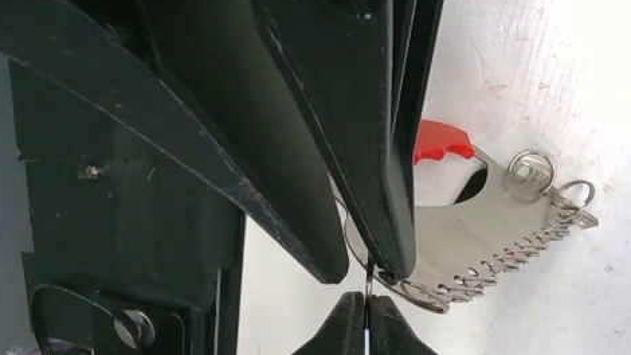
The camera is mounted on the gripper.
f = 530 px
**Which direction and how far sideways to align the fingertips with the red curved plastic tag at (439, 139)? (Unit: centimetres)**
Roughly 3.6 centimetres right.

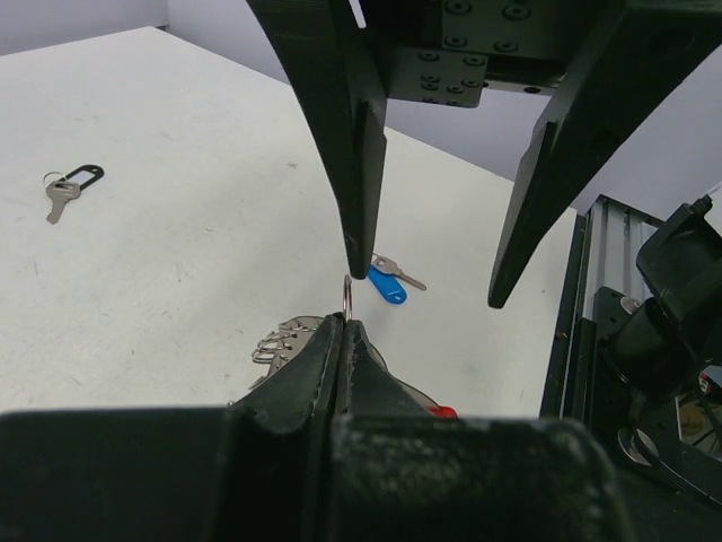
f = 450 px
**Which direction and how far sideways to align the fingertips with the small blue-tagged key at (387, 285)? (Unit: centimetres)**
Roughly 2.8 centimetres right.

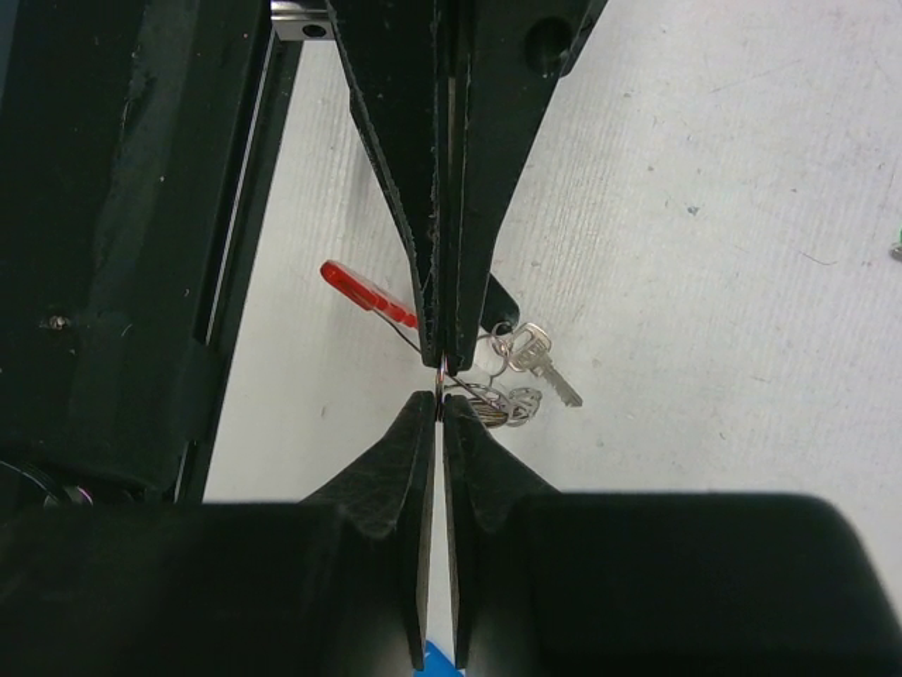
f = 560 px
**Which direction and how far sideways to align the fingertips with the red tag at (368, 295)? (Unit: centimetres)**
Roughly 4.0 centimetres left.

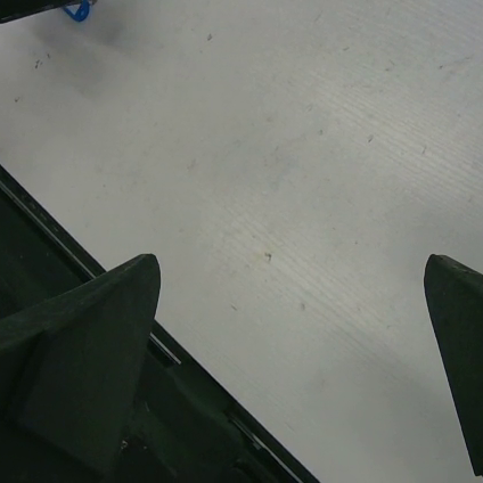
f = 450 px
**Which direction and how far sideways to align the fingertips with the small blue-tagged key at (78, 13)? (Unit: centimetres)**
Roughly 21.1 centimetres left.

